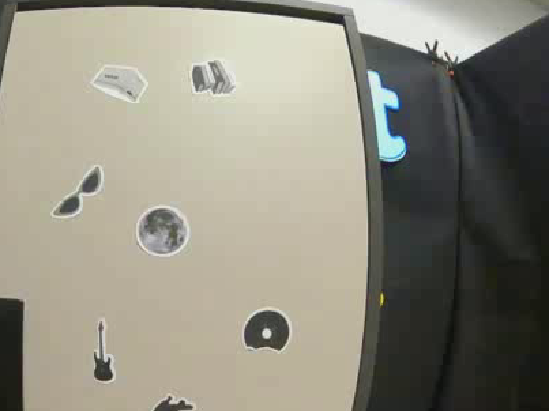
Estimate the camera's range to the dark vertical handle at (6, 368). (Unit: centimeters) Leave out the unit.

31.3

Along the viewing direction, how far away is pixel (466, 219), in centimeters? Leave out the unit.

115.5

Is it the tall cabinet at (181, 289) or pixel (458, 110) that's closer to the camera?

tall cabinet at (181, 289)

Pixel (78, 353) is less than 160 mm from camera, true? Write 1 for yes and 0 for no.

0

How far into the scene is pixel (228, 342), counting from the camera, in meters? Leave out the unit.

0.372

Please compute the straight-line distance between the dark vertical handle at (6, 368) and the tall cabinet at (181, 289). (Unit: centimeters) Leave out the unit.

18.0

